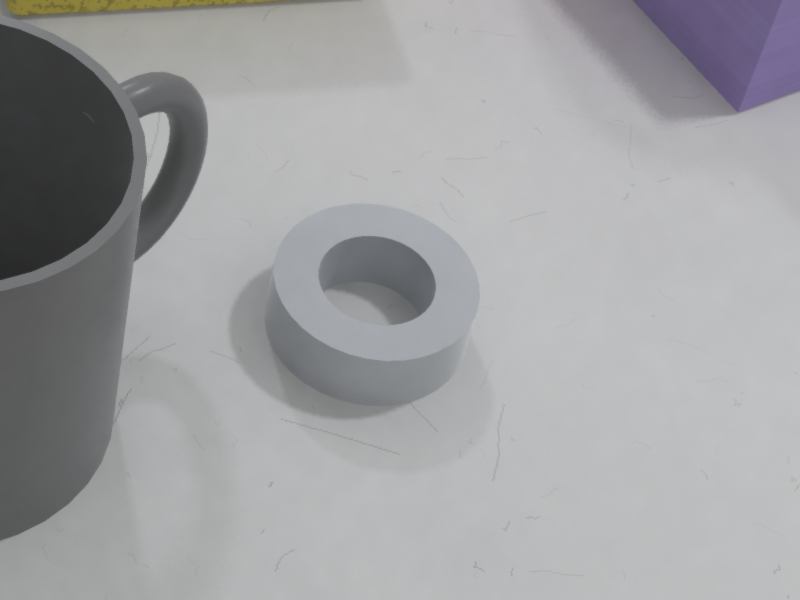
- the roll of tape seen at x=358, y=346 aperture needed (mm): 55
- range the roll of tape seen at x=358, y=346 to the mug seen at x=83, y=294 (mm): 107
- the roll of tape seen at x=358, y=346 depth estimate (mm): 595
